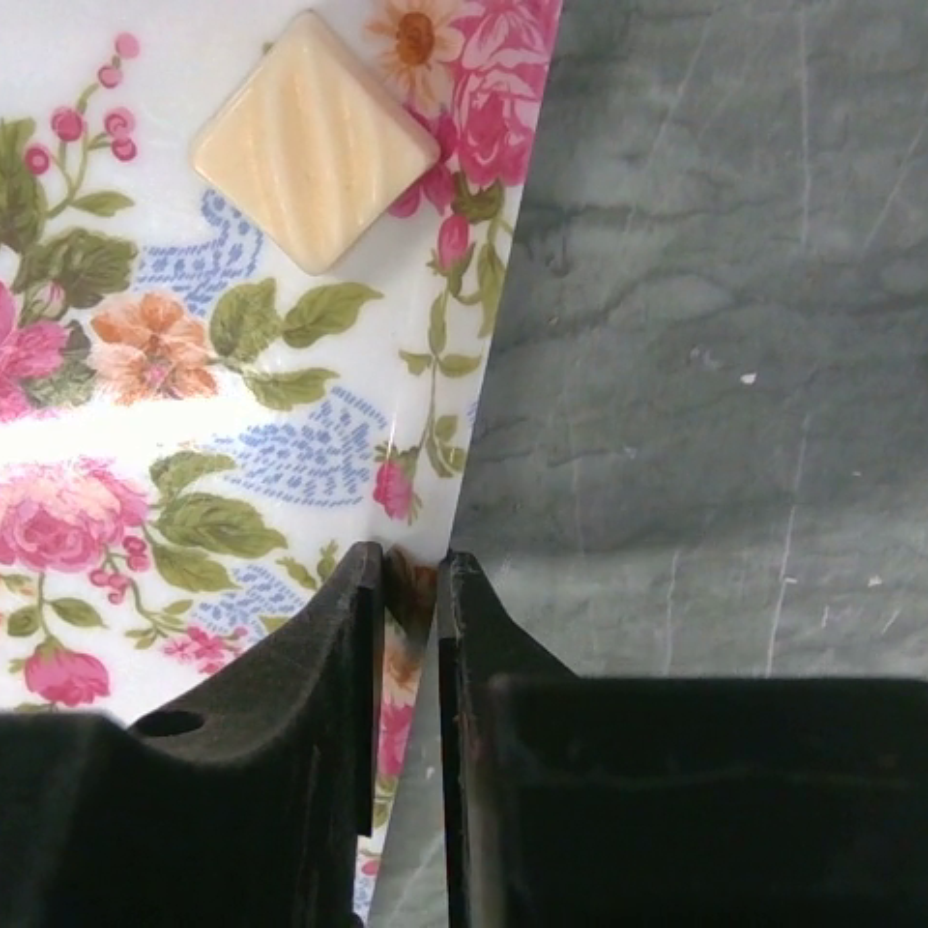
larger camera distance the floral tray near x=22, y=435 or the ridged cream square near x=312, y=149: floral tray
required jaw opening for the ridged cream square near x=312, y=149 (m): 0.024
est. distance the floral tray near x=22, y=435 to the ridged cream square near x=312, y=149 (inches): 2.8
